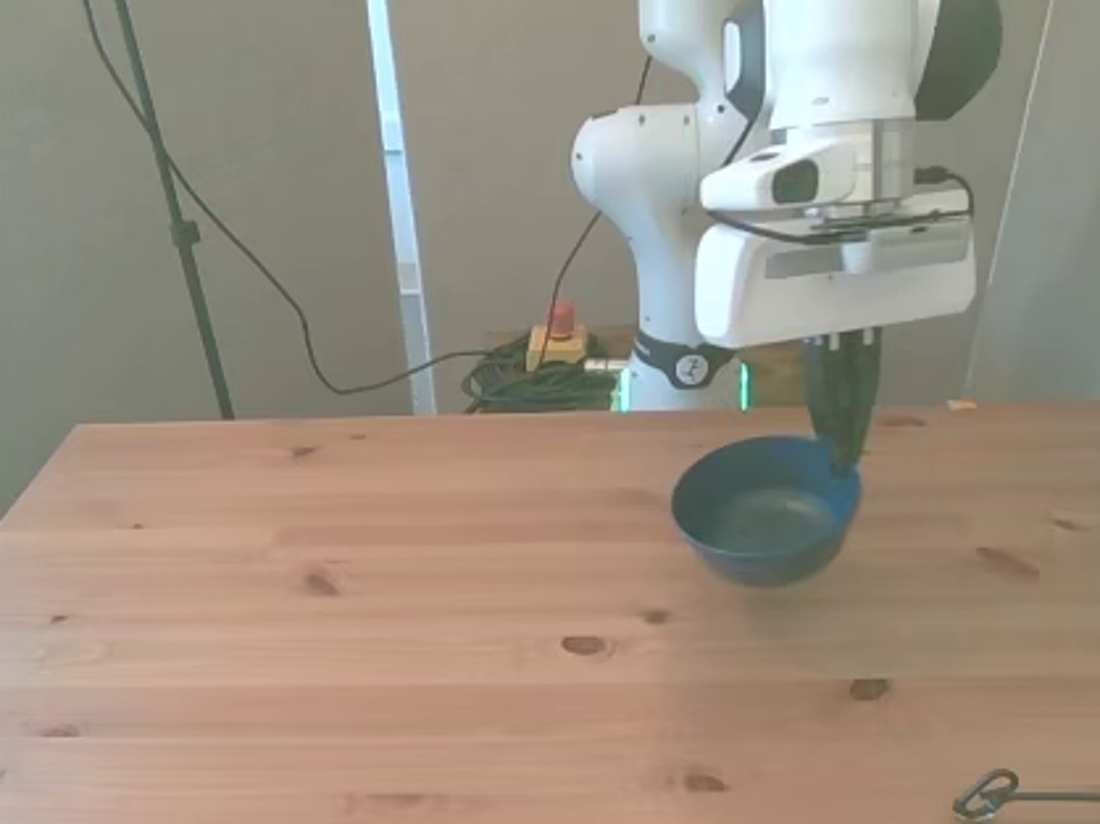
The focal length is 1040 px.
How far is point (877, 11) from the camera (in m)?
0.587
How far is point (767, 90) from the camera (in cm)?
66.0
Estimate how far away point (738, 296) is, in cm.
61.8
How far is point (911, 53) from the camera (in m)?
0.610
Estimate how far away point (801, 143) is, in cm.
61.9
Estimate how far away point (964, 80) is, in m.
0.680
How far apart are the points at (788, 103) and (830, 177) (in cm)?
5.6
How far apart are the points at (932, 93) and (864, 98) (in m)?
0.118
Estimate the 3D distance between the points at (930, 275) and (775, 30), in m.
0.186
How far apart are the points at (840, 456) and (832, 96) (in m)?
0.227
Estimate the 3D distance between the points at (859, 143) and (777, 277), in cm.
8.8
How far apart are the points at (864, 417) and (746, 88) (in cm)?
22.8
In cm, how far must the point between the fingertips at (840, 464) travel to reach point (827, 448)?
1.6
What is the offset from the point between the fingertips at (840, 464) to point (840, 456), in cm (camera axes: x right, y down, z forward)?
-0.5, -0.5, -1.6
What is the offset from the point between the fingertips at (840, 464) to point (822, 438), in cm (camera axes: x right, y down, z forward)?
-1.4, -1.8, -0.5
